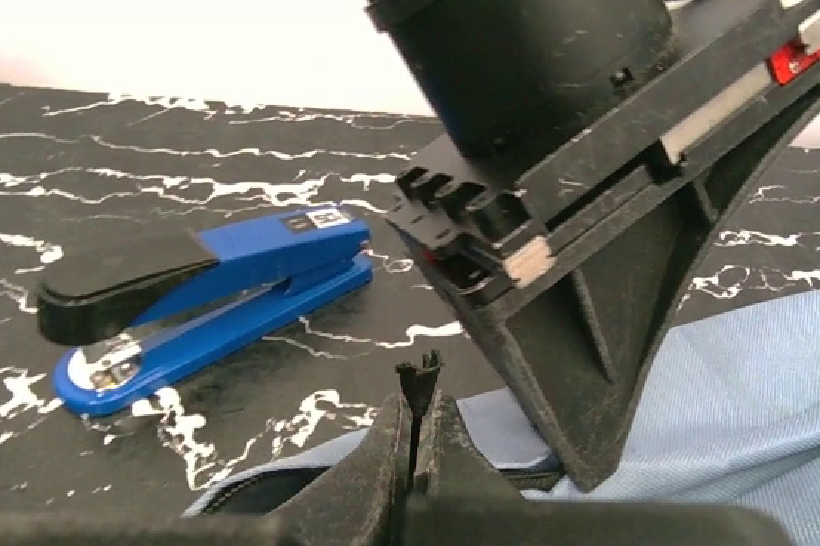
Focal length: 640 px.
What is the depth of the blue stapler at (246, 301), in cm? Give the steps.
Physical size ≈ 14.6 cm
Edges: (53, 342), (370, 275)
Size in pixels = √((370 - 53)² + (342 - 275)²) = 324 px
Depth = focal length × physical size / size in pixels = 640 × 14.6 / 324 = 28.8 cm
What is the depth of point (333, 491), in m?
0.086
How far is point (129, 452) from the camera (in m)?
0.253
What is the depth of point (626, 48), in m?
0.126
